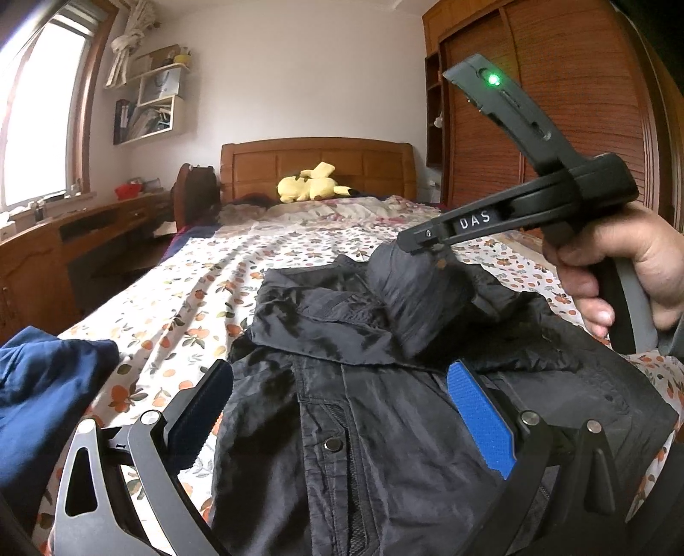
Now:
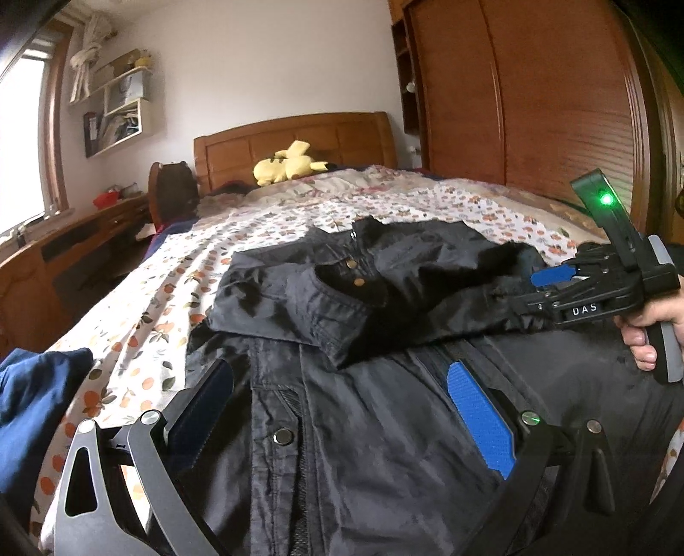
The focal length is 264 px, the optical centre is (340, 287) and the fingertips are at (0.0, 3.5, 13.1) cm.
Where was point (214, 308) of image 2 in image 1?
[254, 322]
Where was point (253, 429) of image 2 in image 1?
[303, 437]
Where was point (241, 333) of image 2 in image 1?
[284, 350]
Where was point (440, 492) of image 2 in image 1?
[468, 487]
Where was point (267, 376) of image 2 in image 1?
[313, 392]
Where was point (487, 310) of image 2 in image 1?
[501, 350]
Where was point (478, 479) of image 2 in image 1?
[494, 480]
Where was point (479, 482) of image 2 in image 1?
[495, 482]
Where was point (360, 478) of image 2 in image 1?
[403, 478]
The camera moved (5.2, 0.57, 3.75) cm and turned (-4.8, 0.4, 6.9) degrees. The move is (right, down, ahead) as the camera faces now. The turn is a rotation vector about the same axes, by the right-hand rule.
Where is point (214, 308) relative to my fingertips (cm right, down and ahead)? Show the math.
Match in image 1: (254, 322)
Lens distortion: too large to triangulate
Depth by eye ≈ 32.9 cm
Right of the camera ≈ -17.1 cm
Down from the camera ≈ 2.8 cm
Offset = (right, down, depth) − fingertips = (-17.1, 2.8, 32.9) − (0.0, 3.5, 13.1) = (-17.1, -0.7, 19.8) cm
Between the fingers? no
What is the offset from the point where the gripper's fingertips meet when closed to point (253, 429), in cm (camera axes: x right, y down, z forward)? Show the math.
Match in image 1: (303, 437)
Lens distortion: too large to triangulate
Depth by eye ≈ 18.5 cm
Right of the camera ≈ -7.1 cm
Down from the camera ≈ 11.6 cm
Offset = (right, down, depth) − fingertips = (-7.1, 11.6, 18.5) − (0.0, 3.5, 13.1) = (-7.1, 8.1, 5.4) cm
Between the fingers? no
